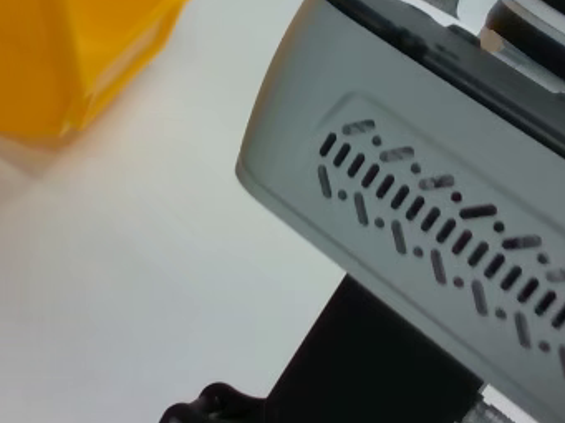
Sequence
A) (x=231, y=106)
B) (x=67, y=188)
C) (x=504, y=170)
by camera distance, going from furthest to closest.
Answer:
1. (x=231, y=106)
2. (x=67, y=188)
3. (x=504, y=170)

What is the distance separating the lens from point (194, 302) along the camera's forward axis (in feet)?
1.529

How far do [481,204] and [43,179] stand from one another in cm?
35.1

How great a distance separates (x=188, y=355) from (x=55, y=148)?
133 mm

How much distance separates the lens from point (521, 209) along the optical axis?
158mm

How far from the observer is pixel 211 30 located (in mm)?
649

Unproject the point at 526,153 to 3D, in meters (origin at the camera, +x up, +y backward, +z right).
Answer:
(0.009, -0.156, 0.036)

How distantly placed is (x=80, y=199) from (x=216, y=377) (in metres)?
0.111

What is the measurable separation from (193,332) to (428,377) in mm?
265

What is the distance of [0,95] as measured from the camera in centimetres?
46.6

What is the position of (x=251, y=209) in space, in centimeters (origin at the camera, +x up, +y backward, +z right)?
(0.1, -53.3, -1.7)

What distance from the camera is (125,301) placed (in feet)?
1.467

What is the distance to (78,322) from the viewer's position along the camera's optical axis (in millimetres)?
427

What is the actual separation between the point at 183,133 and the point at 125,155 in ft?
0.151

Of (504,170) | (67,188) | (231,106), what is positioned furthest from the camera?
(231,106)

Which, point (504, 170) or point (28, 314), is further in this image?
point (28, 314)

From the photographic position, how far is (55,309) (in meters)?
0.426

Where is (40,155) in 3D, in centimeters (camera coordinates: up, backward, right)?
(2.8, -49.2, -12.0)

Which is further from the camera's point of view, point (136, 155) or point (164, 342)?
point (136, 155)

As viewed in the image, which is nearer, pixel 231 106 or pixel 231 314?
pixel 231 314

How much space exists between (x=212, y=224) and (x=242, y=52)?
0.575 feet

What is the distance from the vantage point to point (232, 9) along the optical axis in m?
0.683

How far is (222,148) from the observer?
0.562 m
